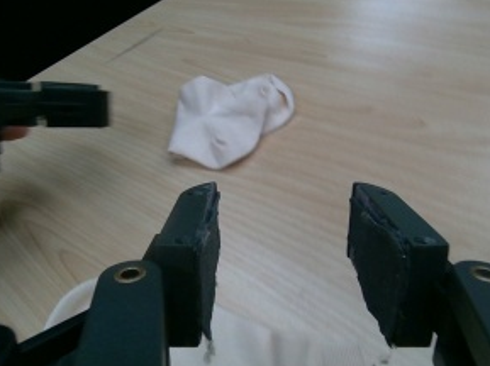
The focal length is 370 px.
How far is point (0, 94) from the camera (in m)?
0.204
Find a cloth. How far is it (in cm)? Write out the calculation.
Location: (228, 114)
Opposite edges: (174, 123), (286, 120)
Span in pixels = sqrt((286 - 174)**2 + (123 - 120)**2) = 112 px
True span ~ 9.3 cm
Distance from the camera = focal length * true span / span in pixels = 370 * 9.3 / 112 = 30.7 cm
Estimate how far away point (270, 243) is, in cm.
22.5
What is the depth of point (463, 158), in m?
0.240
